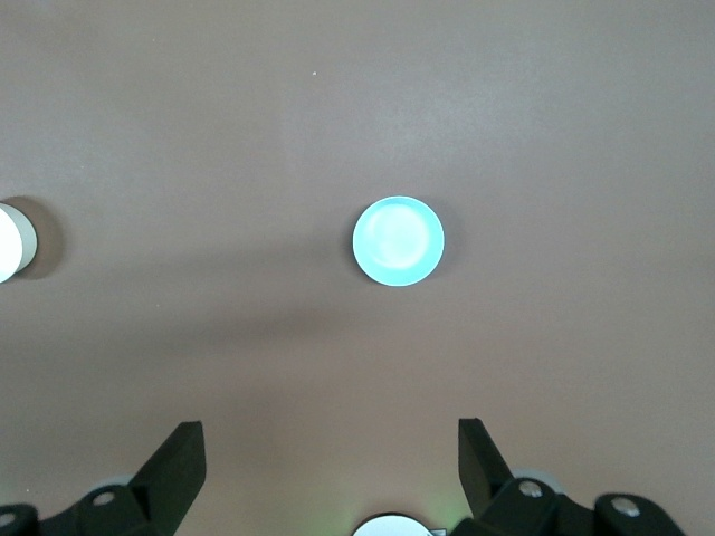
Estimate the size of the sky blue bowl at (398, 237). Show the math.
Actual size ≈ 12.2 cm
Opposite edges: (353, 241), (444, 241)
Size in the image = 444 - 353 = 91 px
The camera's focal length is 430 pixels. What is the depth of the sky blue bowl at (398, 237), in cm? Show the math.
Depth = focal length * actual size / size in the image = 430 * 12.2 / 91 = 57.6 cm
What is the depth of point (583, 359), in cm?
64.3
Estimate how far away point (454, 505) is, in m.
0.702
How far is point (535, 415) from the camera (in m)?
0.664
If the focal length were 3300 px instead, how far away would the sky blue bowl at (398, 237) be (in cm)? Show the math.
Depth = focal length * actual size / size in the image = 3300 * 12.2 / 91 = 442.4 cm
